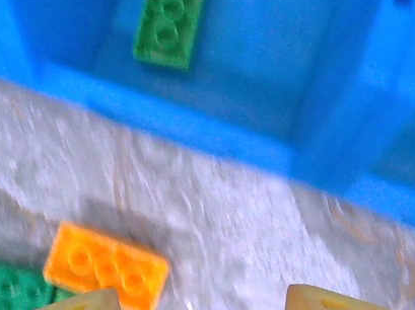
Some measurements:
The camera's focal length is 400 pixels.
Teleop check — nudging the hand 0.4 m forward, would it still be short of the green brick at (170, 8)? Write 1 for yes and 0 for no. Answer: 0
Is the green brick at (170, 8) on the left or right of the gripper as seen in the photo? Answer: Left.
